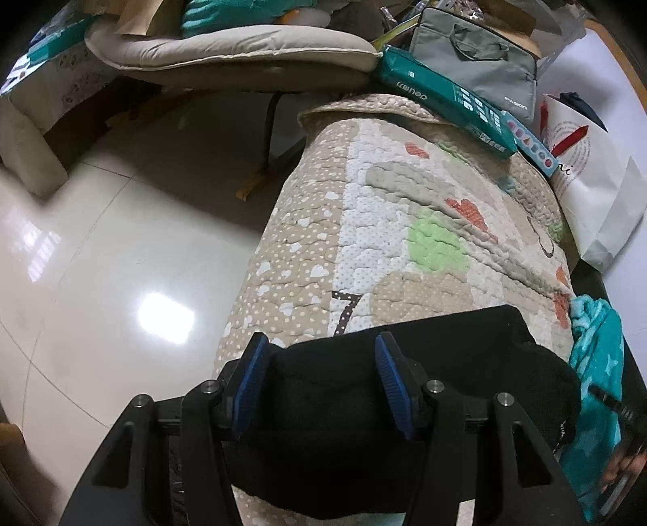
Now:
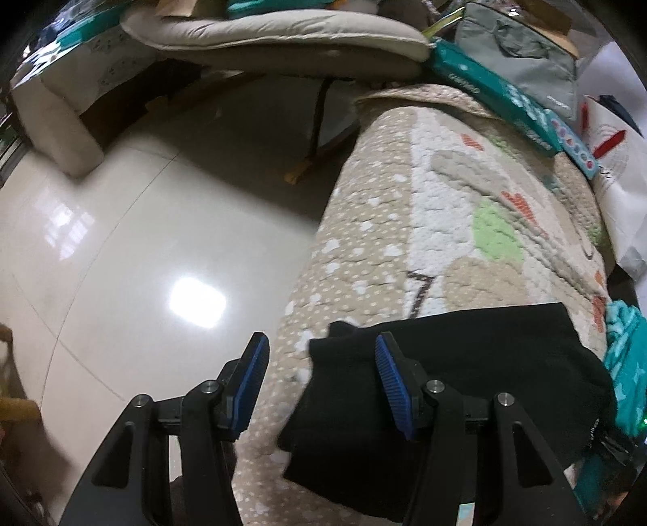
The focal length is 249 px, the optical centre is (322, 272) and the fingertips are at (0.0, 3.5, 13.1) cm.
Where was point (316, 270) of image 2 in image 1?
[249, 292]
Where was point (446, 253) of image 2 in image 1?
[375, 270]
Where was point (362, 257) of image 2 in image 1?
[289, 279]
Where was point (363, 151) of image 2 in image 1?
[302, 168]
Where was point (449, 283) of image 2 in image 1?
[377, 300]
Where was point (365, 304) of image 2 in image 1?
[291, 325]
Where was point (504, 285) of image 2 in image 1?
[442, 296]
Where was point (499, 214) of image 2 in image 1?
[440, 223]
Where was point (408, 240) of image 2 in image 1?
[335, 260]
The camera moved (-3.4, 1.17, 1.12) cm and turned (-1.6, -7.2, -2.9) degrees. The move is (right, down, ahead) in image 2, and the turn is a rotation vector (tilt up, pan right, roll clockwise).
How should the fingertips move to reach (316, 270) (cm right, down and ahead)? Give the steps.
Same point in image 1: (249, 292)
Lens distortion: small
Without the rotation = (249, 292) rotated by (1.6, 7.2, 2.9) degrees = (281, 282)
Parallax in x = 281 - 316 = -35 px
Pixels from centre = 281 - 322 = -41 px
Depth = (focal length * move right - pixels from centre * move ahead) / parallax = (249 * (-3.4) - (-41) * 1.12) / (-35) = (-846.6 - (-45.92)) / (-35) = -800.68 / (-35) = 22.9 cm
Right of the camera = (x - centre x) * depth / focal length = (316 - 322) * 22.9 / 249 = -0.6 cm
Down from the camera = (y - centre y) * depth / focal length = (270 - 272) * 22.9 / 249 = -0.2 cm
Offset = (right, down, depth) - fingertips = (-0.6, -0.2, 22.9) - (0.0, 3.5, 13.1) = (-0.6, -3.7, 9.8) cm
Between the fingers? no
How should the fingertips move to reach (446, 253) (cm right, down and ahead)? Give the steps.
Same point in image 1: (375, 270)
Lens distortion: too large to triangulate
Depth by eye ~ 19.6 cm
Right of the camera ~ 10.7 cm
Down from the camera ~ -1.6 cm
Offset = (right, down, depth) - fingertips = (10.7, -1.6, 19.6) - (0.0, 3.5, 13.1) = (10.7, -5.1, 6.5) cm
Between the fingers? no
